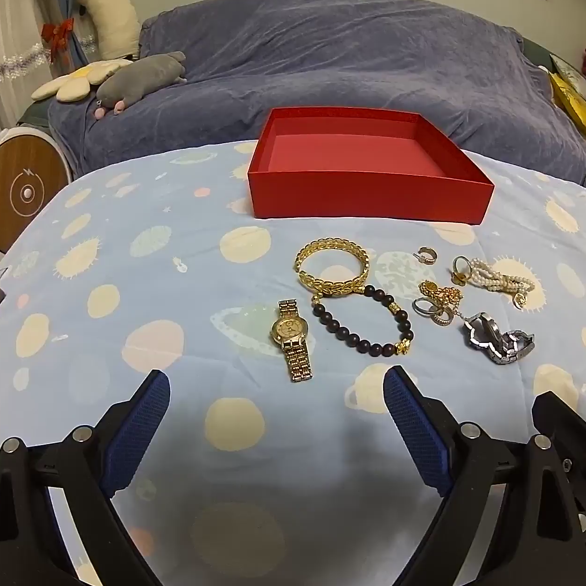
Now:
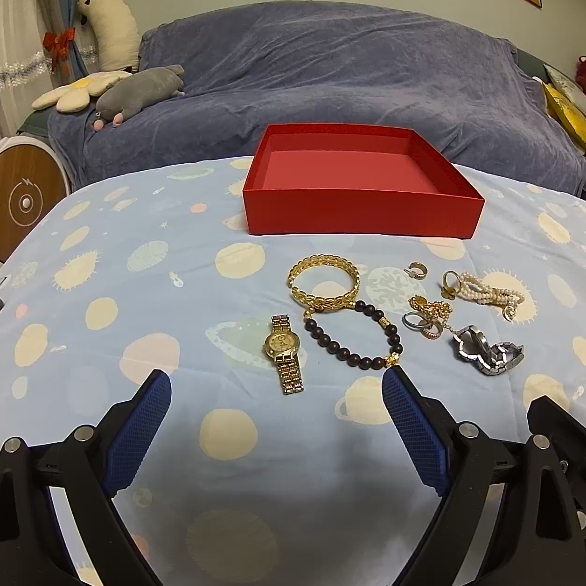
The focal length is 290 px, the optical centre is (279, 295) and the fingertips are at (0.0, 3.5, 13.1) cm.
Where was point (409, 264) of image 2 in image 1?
[418, 249]
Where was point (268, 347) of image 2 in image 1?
[276, 333]
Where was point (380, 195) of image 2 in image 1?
[388, 178]
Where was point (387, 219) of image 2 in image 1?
[395, 202]
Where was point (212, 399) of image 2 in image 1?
[218, 387]
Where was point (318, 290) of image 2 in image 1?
[326, 274]
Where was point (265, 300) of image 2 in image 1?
[272, 285]
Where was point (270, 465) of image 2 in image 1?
[277, 456]
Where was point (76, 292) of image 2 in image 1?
[78, 280]
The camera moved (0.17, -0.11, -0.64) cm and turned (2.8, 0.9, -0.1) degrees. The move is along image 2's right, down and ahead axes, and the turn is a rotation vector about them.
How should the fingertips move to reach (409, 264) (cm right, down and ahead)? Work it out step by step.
In image 1: (418, 249)
Lens distortion: too large to triangulate
Depth ~ 23.9 cm
Right of the camera ~ 11.6 cm
Down from the camera ~ -2.7 cm
Offset = (right, down, depth) - fingertips = (11.6, -2.7, 23.9) - (0.0, 3.5, 13.1) = (11.6, -6.2, 10.8) cm
Between the fingers? no
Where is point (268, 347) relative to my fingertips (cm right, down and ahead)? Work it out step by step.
In image 1: (276, 333)
Lens distortion: small
With the camera's turn undone = (276, 333) rotated by (-2.8, -0.9, 0.1) degrees = (271, 348)
Disparity in x = 271 - 268 = 3 px, too small to triangulate
Depth ~ 18.4 cm
Right of the camera = (x - centre x) * depth / focal length = (268 - 279) * 18.4 / 290 = -0.7 cm
Down from the camera = (y - centre y) * depth / focal length = (347 - 295) * 18.4 / 290 = 3.3 cm
Offset = (right, down, depth) - fingertips = (-0.7, 3.3, 18.4) - (0.0, 3.5, 13.1) = (-0.7, -0.2, 5.3) cm
Between the fingers? no
